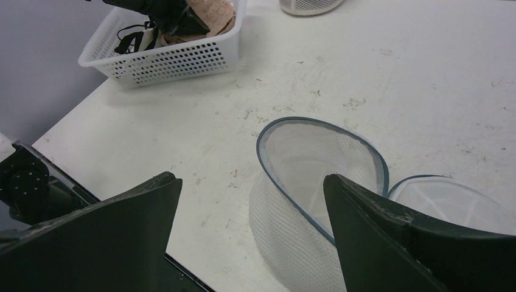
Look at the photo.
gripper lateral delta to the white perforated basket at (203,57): Left 3.8 inches.
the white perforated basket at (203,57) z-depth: 20.1 inches.
